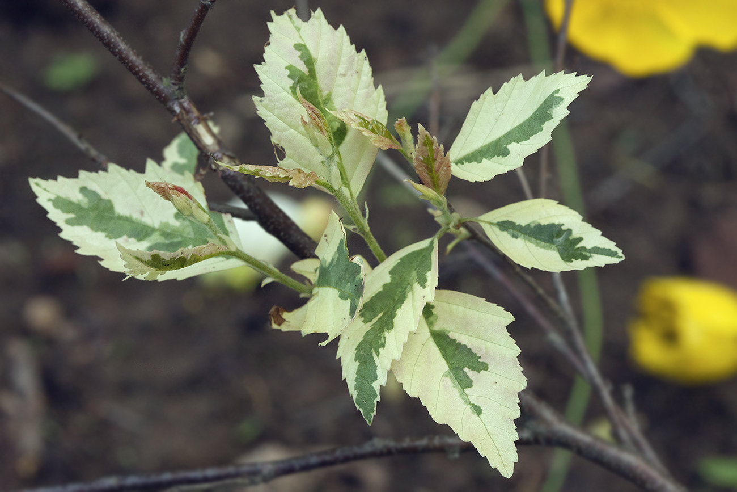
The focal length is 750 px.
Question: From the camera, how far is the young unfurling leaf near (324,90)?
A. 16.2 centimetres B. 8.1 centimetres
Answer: A.

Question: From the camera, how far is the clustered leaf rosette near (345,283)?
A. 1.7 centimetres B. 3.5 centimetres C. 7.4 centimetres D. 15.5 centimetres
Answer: D.

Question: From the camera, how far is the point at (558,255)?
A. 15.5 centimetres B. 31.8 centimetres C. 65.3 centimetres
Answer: A.

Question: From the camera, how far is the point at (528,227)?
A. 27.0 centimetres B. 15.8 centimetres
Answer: B.

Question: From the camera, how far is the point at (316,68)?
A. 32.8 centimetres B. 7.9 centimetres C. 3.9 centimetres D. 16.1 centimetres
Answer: D.

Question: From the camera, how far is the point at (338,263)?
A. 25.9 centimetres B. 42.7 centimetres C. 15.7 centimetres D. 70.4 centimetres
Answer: C.

